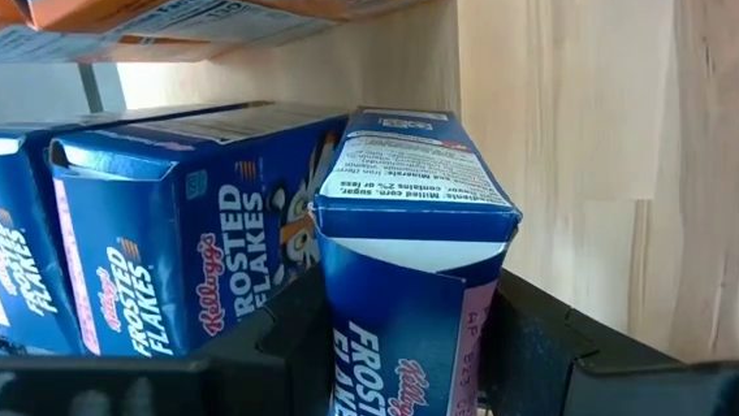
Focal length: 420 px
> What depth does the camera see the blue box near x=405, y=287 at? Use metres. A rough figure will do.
0.07
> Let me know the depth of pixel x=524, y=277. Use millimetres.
352
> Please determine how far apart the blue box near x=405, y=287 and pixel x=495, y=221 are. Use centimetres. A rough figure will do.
2
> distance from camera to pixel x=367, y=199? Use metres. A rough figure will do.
0.07
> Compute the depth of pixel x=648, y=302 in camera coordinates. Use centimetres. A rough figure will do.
32
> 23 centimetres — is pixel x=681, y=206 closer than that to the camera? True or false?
False
